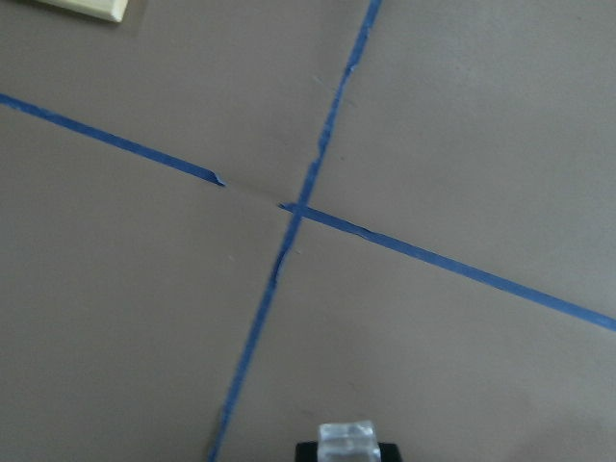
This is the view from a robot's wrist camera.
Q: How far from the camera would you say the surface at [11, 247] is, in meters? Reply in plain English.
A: It's about 0.434 meters away.
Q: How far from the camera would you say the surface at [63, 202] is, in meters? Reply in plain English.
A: It's about 0.430 meters away.
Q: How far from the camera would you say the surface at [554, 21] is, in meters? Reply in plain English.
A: It's about 0.393 meters away.
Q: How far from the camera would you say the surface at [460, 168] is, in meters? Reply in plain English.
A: It's about 0.398 meters away.
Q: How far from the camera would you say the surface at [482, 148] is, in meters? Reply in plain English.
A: It's about 0.396 meters away.
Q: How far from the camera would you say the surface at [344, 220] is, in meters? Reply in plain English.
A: It's about 0.406 meters away.
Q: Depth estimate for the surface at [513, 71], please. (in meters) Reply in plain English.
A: Roughly 0.395 meters.
